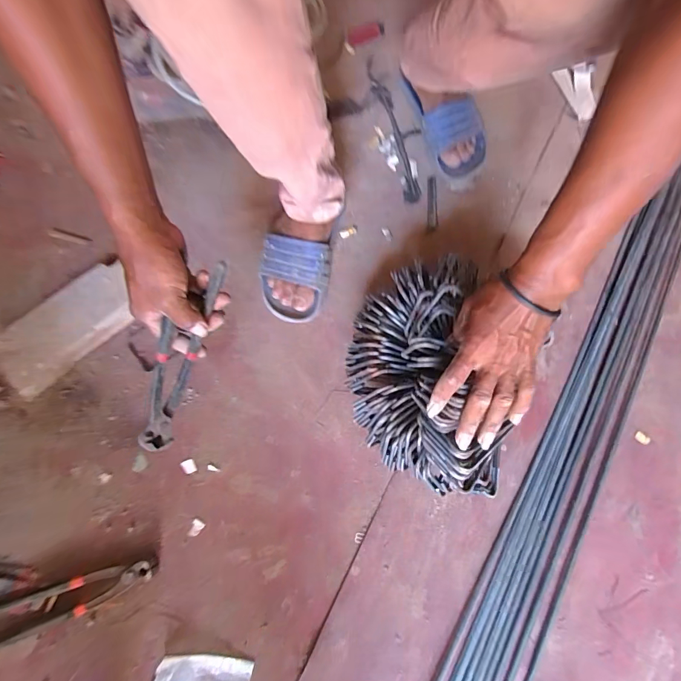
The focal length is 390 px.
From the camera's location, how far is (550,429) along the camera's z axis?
0.545 m

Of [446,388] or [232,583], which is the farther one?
[232,583]

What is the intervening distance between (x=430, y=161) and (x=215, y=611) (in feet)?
2.528

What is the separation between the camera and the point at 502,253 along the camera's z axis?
25.12 inches

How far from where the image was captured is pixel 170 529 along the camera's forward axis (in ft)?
1.763

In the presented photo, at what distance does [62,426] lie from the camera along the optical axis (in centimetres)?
59.7

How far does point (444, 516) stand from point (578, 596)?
19.4cm

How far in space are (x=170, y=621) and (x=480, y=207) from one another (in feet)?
2.557

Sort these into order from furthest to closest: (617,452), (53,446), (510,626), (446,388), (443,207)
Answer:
(443,207) → (53,446) → (617,452) → (510,626) → (446,388)

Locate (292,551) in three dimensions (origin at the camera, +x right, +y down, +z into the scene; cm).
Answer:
(-6.3, 28.8, 52.2)

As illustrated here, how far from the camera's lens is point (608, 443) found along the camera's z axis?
529 mm

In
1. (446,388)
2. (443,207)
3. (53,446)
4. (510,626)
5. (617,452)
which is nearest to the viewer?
(446,388)

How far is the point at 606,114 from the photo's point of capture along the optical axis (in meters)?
0.264

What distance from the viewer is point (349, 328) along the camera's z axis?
61.4 cm

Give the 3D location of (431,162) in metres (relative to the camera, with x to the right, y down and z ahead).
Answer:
(0.167, -0.318, 0.689)

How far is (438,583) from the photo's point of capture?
0.495 metres

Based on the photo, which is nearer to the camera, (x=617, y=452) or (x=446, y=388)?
(x=446, y=388)

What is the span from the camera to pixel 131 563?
51.4 cm

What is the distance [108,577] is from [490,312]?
58.4cm

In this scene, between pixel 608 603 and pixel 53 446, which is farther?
pixel 53 446

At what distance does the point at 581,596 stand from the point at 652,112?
1.802 ft

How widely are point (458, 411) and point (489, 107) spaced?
0.636 metres

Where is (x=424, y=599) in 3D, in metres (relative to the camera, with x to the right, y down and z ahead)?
(0.113, 0.340, 0.490)
